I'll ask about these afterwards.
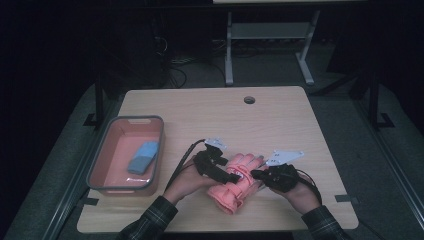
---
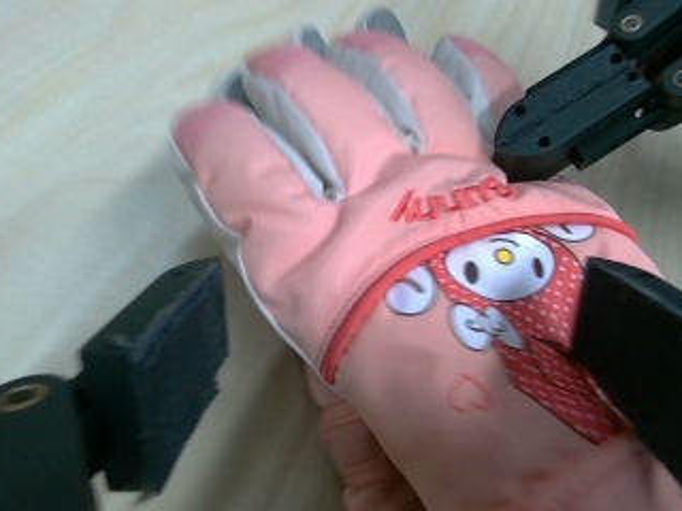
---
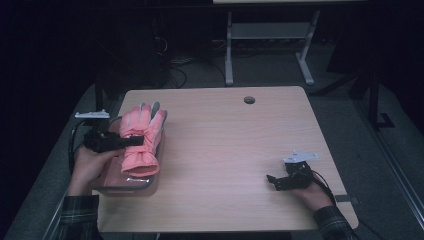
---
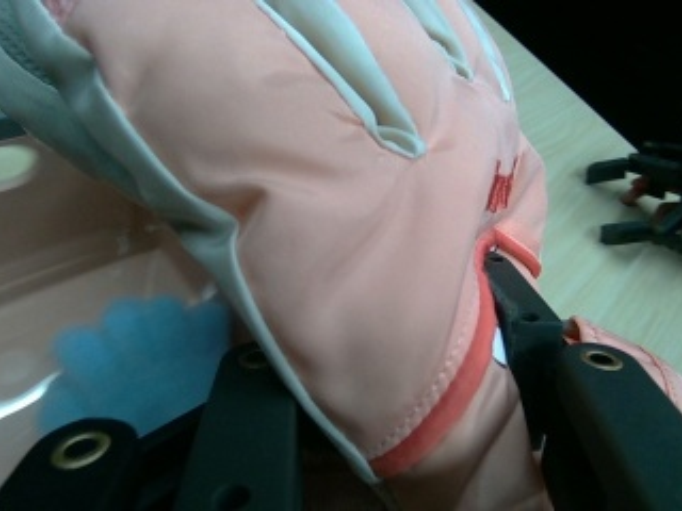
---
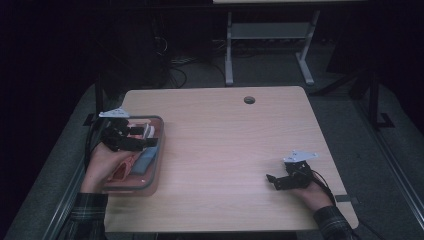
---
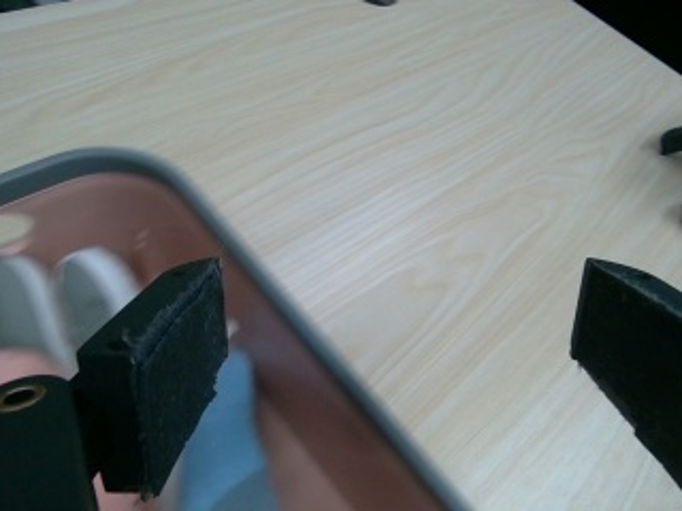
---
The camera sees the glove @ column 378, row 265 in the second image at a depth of 99 millimetres.
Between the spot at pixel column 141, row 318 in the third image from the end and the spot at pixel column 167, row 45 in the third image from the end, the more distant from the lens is the spot at pixel column 141, row 318 in the third image from the end.
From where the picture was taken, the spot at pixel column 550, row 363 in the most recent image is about 280 millimetres away.
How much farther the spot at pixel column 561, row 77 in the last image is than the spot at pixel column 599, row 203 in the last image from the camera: 89 millimetres.
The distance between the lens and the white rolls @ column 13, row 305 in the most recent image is 185 millimetres.
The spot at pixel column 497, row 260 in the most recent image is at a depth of 315 millimetres.
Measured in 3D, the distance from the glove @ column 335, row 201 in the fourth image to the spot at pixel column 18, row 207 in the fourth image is 206 millimetres.
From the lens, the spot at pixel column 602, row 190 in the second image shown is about 237 millimetres away.
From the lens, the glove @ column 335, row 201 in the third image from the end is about 72 millimetres away.
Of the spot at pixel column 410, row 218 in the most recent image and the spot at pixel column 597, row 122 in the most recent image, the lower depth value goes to the spot at pixel column 410, row 218 in the most recent image.
